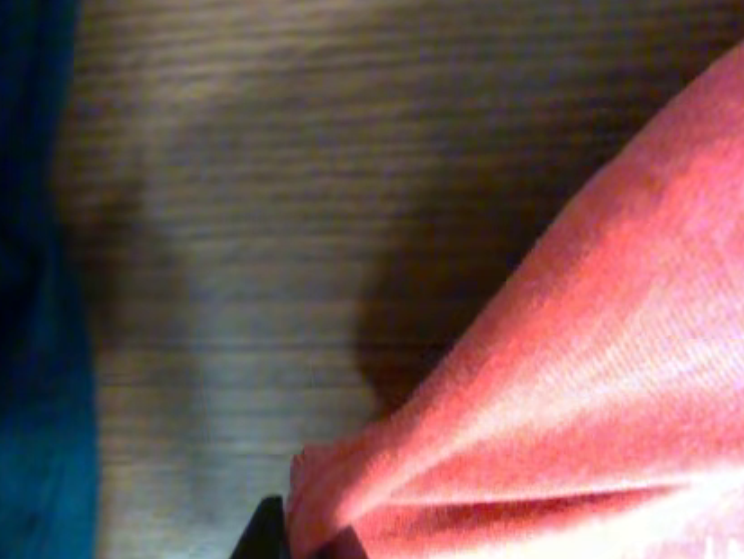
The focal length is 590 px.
**Question:** Estimate the sideways and vertical offset of the clothes at (629, 354) from the gripper's line of sight. Say it as you would aloud.
**Answer:** right: five centimetres and up: three centimetres

